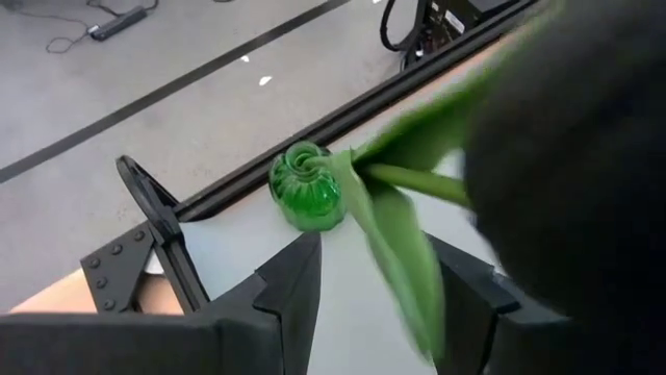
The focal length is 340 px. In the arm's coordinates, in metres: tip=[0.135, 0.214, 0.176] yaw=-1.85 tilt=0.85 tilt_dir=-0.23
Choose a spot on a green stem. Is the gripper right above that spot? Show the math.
Green stem: pixel (401, 179)
Spot straight below the gripper: (366, 249)
Gap right in the picture ≈ 0.006 m
Gap up in the picture ≈ 0.003 m
Picture right, in the arm's axes = (cos(yaw), sin(yaw)) = (cos(-1.85), sin(-1.85)) = (-0.276, -0.961)
Picture up, in the arm's axes = (-sin(yaw), cos(yaw)) = (0.961, -0.276)
Move = gap right * picture right + gap up * picture up = 0.006 * (-0.276, -0.961) + 0.003 * (0.961, -0.276) = (0.001, -0.007) m
New position = tip + move = (0.135, 0.214) + (0.001, -0.007) = (0.136, 0.207) m
Length of the move = sqrt(0.001^2 + (-0.007)^2) = 0.007 m
Lined up (within 0.02 m)? 0.007 < 0.02, so yes
